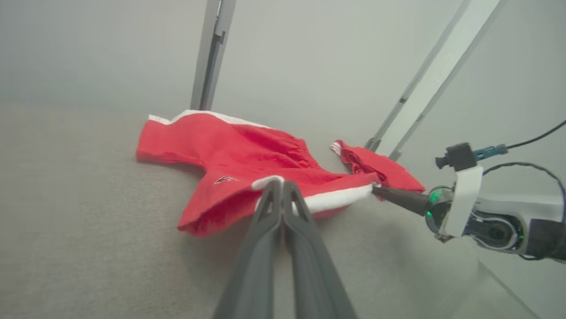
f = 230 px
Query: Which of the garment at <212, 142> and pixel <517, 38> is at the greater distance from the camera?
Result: pixel <517, 38>
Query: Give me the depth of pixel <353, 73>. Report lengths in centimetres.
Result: 96.6 cm
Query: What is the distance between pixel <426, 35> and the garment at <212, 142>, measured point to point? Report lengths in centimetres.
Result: 115.1 cm
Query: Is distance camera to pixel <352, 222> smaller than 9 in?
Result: no
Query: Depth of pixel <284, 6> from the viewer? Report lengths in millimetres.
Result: 693 mm
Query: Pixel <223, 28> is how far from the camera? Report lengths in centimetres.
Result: 65.3 cm
